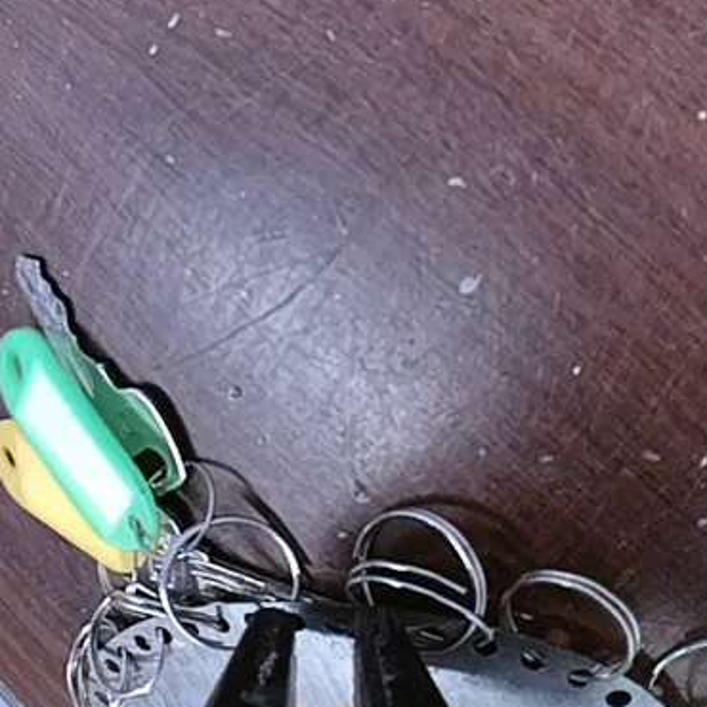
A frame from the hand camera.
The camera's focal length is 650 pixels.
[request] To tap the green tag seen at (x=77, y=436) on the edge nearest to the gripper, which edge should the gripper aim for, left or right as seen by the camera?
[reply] right
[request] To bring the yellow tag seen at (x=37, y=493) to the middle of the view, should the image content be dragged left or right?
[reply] right
